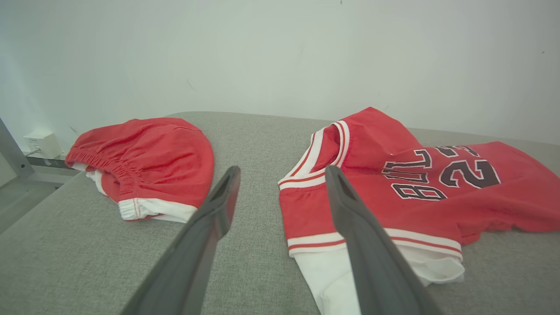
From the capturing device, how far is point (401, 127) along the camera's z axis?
1.046ft

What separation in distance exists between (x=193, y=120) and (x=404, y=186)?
413 millimetres

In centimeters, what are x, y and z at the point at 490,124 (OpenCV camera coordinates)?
(64.3, -13.3, 62.2)

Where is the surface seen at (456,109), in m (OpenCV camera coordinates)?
(0.520, -0.173, 0.609)

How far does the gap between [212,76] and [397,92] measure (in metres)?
0.533

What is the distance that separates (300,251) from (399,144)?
0.211 meters

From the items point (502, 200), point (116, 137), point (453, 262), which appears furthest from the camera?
point (116, 137)

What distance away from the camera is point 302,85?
0.602m

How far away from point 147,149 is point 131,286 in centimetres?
17.1

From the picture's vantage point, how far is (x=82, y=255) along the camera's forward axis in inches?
7.48

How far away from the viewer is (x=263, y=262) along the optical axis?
19.3 cm

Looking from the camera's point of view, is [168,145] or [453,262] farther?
[168,145]

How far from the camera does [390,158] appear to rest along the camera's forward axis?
266 mm

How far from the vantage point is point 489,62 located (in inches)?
21.22

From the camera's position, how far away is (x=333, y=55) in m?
0.559

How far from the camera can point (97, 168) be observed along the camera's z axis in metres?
0.266

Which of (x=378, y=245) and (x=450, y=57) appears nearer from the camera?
(x=378, y=245)

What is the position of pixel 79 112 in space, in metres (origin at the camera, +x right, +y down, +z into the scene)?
(-0.698, -0.187, 0.684)

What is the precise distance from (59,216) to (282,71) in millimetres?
550

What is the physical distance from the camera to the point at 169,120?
0.369 meters

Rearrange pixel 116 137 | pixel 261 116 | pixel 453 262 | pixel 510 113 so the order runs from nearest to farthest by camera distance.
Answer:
pixel 453 262 < pixel 116 137 < pixel 261 116 < pixel 510 113

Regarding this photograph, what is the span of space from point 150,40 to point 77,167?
1.500ft

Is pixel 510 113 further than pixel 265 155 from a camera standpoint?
Yes
